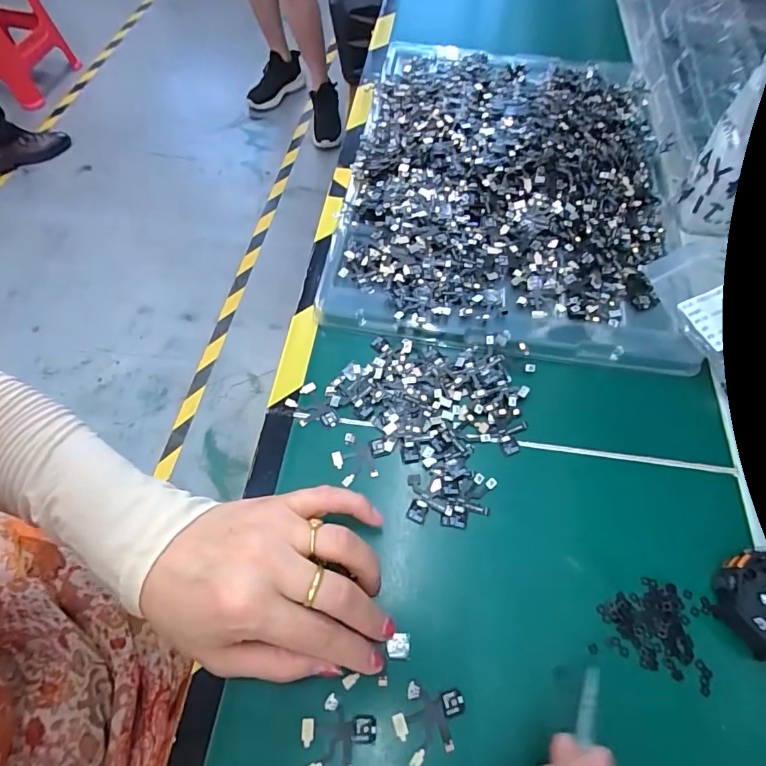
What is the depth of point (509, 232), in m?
0.383
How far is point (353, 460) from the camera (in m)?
0.280
